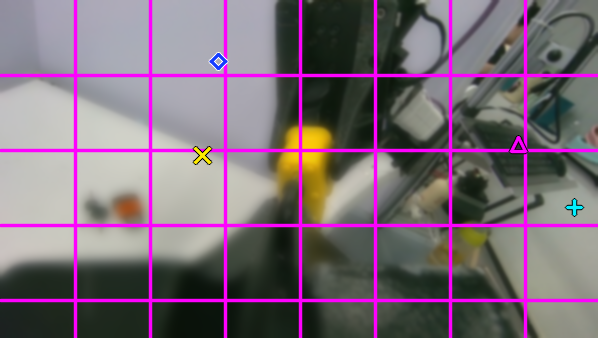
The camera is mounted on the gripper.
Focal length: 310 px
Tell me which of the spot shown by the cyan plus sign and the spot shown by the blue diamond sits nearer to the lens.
spot shown by the blue diamond
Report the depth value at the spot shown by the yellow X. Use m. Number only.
0.817
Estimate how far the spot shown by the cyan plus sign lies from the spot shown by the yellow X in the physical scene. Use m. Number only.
2.479
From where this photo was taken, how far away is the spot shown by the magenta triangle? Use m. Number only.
0.686
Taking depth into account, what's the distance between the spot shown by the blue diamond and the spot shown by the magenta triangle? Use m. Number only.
0.729
